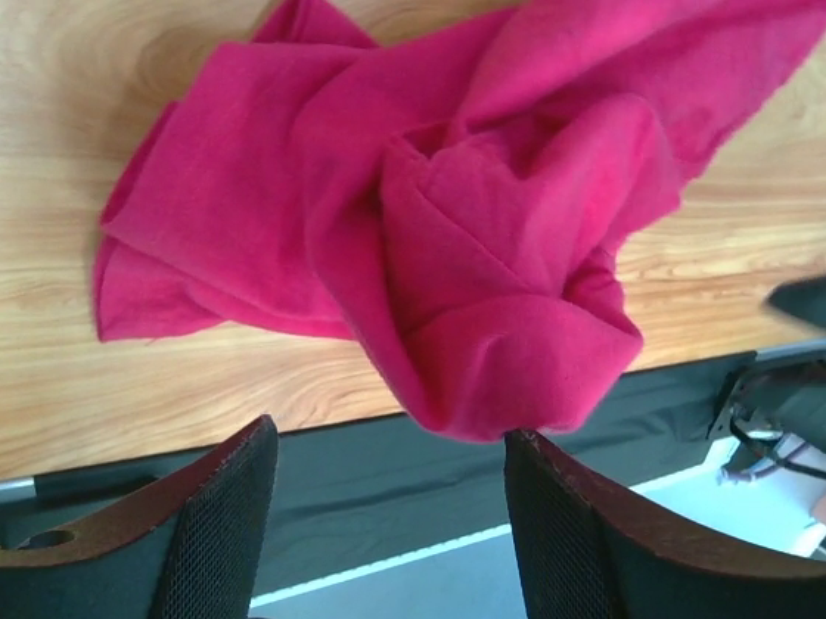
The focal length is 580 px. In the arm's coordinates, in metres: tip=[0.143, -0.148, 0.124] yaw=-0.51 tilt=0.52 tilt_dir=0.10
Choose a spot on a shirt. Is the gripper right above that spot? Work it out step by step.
Shirt: at (456, 214)
Spot straight below the gripper: (288, 285)
Offset right in the image: about 0.034 m
Offset up in the image: about 0.044 m
Image right, in the arm's axes = (cos(yaw), sin(yaw)) = (cos(-0.51), sin(-0.51)) = (0.873, -0.488)
Image up, in the arm's axes = (-sin(yaw), cos(yaw)) = (0.488, 0.873)
Move = offset right * image right + offset up * image up = 0.034 * (0.873, -0.488) + 0.044 * (0.488, 0.873) = (0.051, 0.022) m
New position = tip + move = (0.143, -0.148) + (0.051, 0.022) = (0.194, -0.126) m
Distance to move = sqrt(0.051^2 + 0.022^2) = 0.056 m
Lined up (within 0.02 m)? 0.056 >= 0.02, so no
